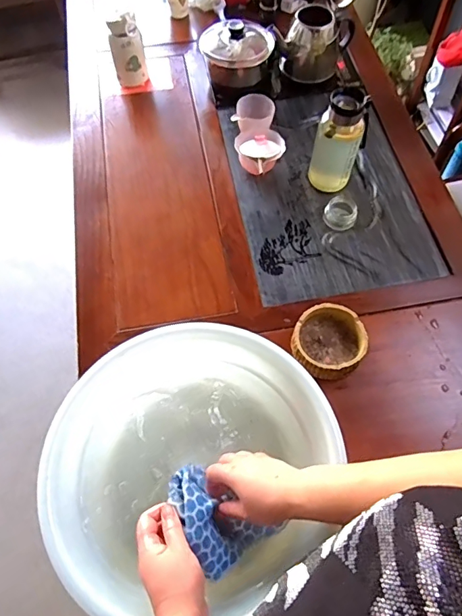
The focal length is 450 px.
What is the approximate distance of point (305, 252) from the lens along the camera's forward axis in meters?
0.876

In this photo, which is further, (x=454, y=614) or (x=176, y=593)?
(x=176, y=593)

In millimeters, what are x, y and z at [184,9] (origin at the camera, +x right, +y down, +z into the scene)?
(-120, -775, 1155)

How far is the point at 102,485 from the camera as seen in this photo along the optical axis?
1.967 ft

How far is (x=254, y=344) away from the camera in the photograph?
2.027 feet

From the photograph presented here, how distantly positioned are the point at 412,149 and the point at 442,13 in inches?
31.27

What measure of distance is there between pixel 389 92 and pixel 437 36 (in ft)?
2.136

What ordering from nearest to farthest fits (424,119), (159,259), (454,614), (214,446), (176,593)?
(454,614)
(176,593)
(214,446)
(159,259)
(424,119)

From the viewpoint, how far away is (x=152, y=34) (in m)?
1.219

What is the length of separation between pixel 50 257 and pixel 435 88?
4.956ft

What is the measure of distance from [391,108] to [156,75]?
1.847ft

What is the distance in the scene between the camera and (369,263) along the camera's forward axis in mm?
855

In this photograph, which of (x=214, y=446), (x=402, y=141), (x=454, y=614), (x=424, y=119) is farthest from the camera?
(x=424, y=119)

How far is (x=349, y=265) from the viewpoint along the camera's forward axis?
85.8 centimetres

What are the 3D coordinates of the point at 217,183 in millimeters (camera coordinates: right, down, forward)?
(-29, -263, 938)

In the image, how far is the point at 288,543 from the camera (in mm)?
559

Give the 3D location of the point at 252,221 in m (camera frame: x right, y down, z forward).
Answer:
(0.045, -0.175, 0.905)

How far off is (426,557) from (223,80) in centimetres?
101.8

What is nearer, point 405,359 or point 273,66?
point 405,359

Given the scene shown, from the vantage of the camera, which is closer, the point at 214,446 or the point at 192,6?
the point at 214,446

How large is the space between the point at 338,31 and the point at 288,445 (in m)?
0.914

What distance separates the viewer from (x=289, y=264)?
86.3 cm

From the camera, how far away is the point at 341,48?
1.055 metres
